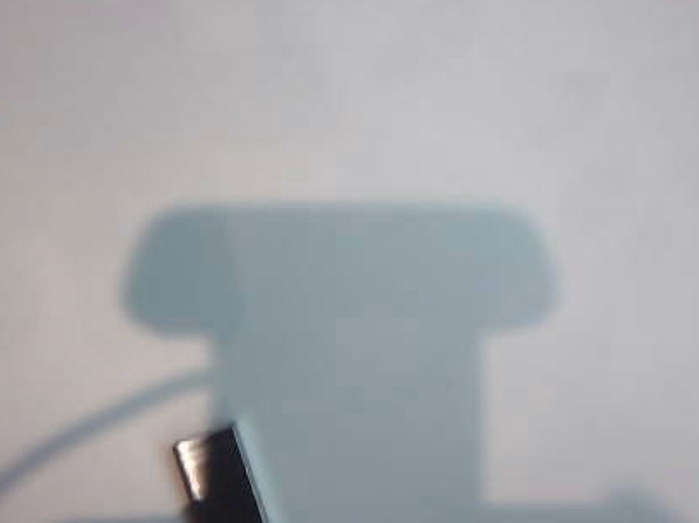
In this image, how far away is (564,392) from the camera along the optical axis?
0.525 ft

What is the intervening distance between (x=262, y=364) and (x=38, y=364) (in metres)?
0.043

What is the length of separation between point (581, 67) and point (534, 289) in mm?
48

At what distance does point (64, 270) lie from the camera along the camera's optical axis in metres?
0.151

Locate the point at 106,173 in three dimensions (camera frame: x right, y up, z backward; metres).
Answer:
(-0.048, 0.017, -0.154)

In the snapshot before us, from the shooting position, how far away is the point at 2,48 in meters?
0.154

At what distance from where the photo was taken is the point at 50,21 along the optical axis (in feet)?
0.512

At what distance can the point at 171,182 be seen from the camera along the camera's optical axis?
15.5 cm

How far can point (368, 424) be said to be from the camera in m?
0.155

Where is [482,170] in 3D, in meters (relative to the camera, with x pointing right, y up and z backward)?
(0.028, 0.019, -0.163)

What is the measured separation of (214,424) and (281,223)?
0.139 ft

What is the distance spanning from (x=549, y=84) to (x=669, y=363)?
64 millimetres

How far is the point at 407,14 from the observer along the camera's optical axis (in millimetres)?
164

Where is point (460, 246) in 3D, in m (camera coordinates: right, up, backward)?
(0.023, 0.003, -0.161)

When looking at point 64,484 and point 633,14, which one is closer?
point 64,484

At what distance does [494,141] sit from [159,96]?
0.069 metres

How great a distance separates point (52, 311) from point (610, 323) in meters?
0.113

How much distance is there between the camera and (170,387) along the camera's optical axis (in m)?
0.151

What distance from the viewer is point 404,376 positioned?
15.7 cm
